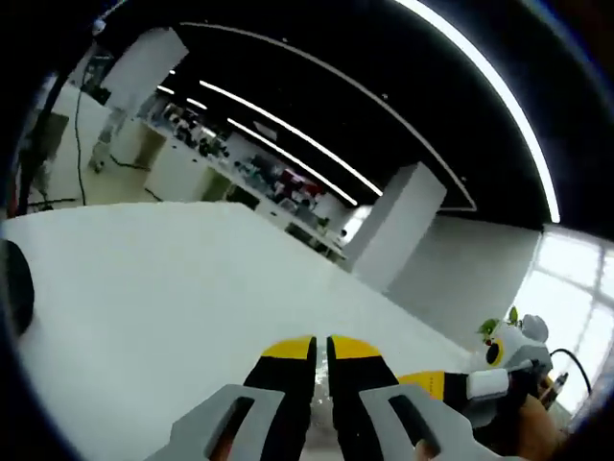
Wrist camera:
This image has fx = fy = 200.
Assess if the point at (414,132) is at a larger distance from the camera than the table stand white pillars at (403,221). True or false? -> false
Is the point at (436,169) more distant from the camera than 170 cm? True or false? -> true
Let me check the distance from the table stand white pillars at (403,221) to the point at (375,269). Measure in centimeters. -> Around 79.2 cm, point to point.
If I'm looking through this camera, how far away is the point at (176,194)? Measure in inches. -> It's 77.4 in away.
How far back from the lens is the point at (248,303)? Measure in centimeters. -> Close to 20.5 cm.
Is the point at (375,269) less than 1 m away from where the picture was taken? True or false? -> false
